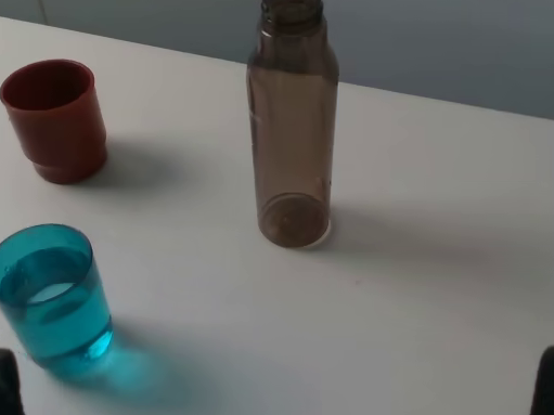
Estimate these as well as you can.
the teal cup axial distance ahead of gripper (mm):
261
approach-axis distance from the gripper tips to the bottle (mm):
345
